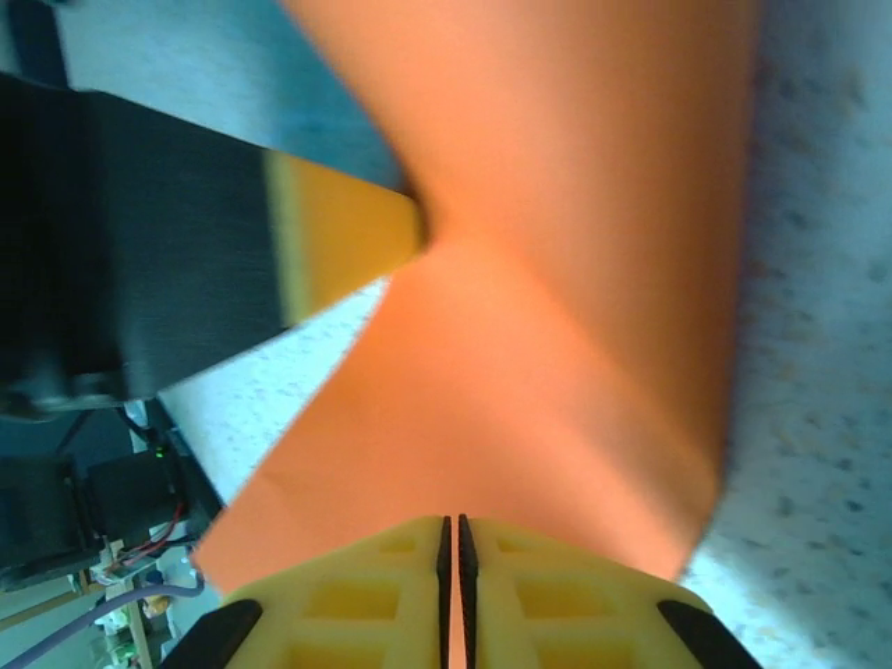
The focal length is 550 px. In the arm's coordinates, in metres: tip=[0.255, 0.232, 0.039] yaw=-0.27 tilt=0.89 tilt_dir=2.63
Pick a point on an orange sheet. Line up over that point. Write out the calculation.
Orange sheet: pixel (534, 379)
Going straight down, the gripper lands at: (574, 480)
Error right in the image ~ -0.013 m
Error up in the image ~ 0.019 m
Image right, in the arm's axes = (cos(yaw), sin(yaw)) = (cos(-0.27), sin(-0.27)) = (0.964, -0.267)
Image up, in the arm's axes = (-sin(yaw), cos(yaw)) = (0.267, 0.964)
Move = error right * image right + error up * image up = -0.013 * (0.964, -0.267) + 0.019 * (0.267, 0.964) = (-0.007, 0.022) m
Goal = tip + move = (0.255, 0.232) + (-0.007, 0.022) = (0.248, 0.254) m
Distance to move = sqrt((-0.007)**2 + 0.022**2) = 0.023 m
Lined up already (within 0.02 m)? 0.023 >= 0.02, so no
